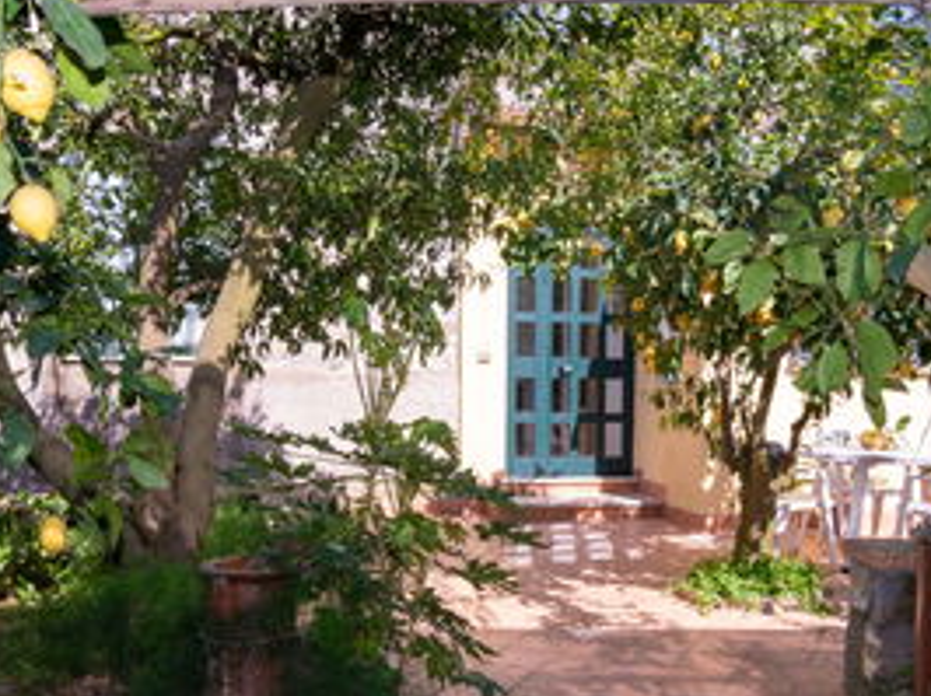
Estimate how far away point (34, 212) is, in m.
1.467
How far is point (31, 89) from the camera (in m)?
1.391
